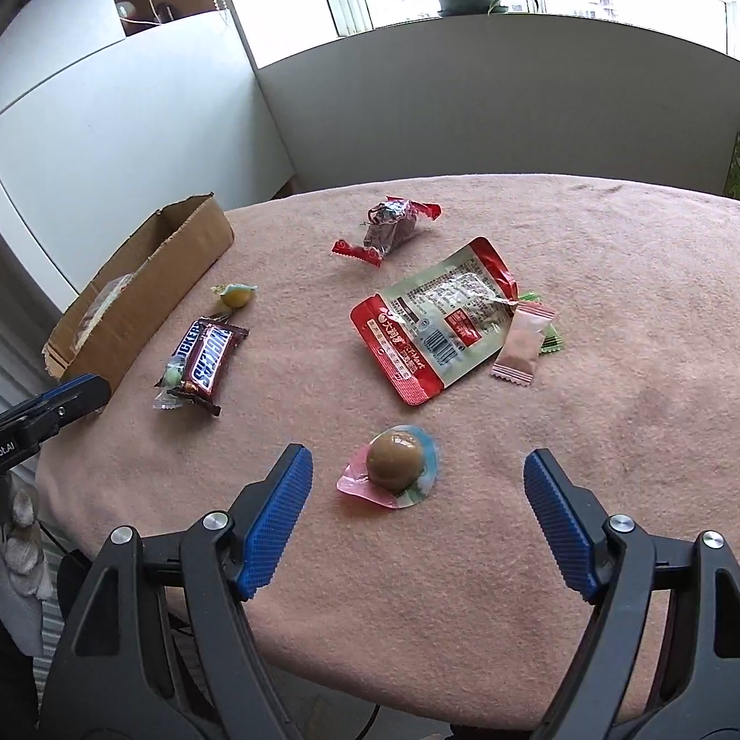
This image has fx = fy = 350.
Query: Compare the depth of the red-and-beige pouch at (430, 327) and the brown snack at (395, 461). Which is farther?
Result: red-and-beige pouch
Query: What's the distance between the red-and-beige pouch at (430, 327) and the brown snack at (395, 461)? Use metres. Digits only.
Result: 0.079
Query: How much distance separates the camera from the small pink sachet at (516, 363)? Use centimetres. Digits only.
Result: 18.0
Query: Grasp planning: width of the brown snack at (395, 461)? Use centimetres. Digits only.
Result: 2.6
